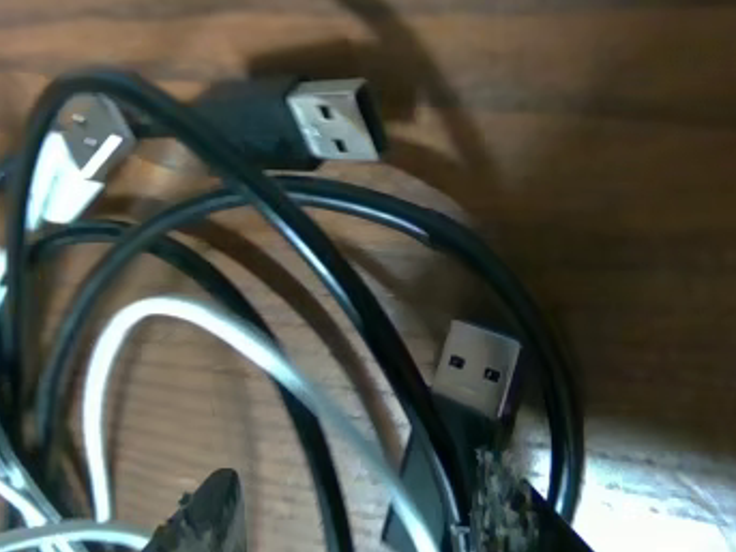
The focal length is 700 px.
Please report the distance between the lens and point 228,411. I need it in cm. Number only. 14.4
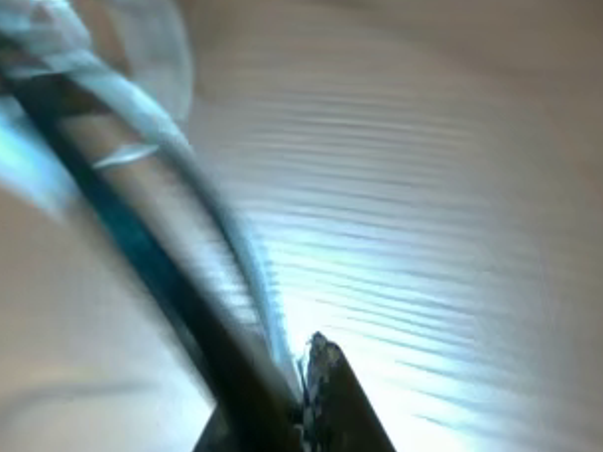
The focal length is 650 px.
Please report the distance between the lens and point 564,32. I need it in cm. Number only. 20.8
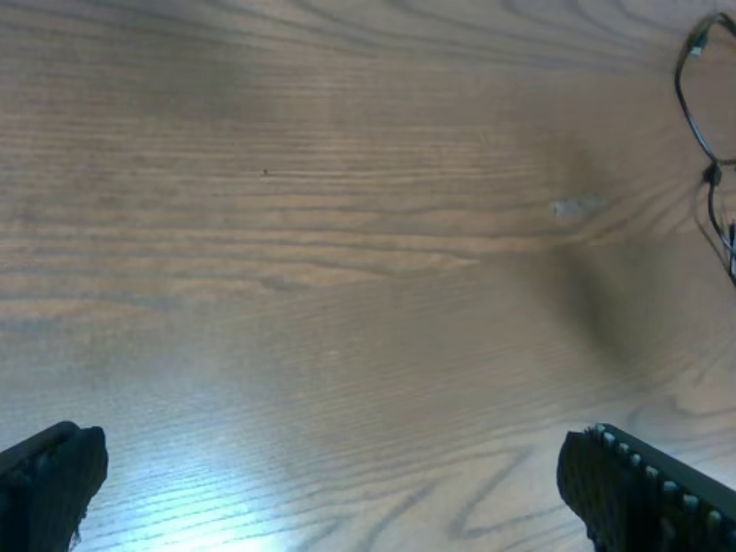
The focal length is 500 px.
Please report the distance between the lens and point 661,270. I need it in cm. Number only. 59.1
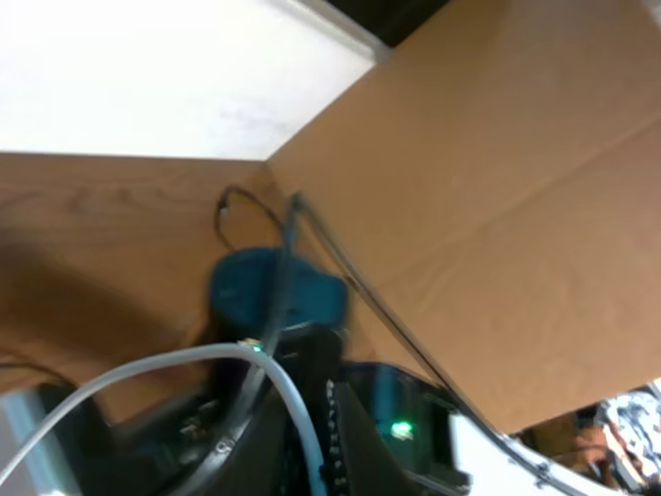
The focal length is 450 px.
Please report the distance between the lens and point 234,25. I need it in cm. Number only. 61.0
